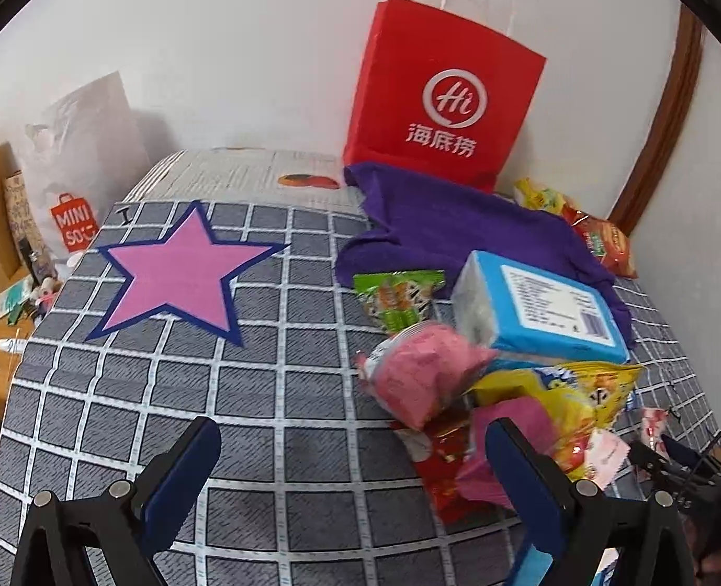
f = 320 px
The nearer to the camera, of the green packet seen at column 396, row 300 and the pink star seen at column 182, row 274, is the green packet.
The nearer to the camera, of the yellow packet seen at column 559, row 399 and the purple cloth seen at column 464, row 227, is the yellow packet.
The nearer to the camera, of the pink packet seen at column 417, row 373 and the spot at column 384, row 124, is the pink packet seen at column 417, row 373.
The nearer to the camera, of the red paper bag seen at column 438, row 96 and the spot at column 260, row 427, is the spot at column 260, row 427.
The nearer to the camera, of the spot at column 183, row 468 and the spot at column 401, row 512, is the spot at column 183, row 468.
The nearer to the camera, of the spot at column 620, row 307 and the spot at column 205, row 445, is the spot at column 205, row 445.
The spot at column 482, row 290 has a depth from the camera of 8.7 inches.
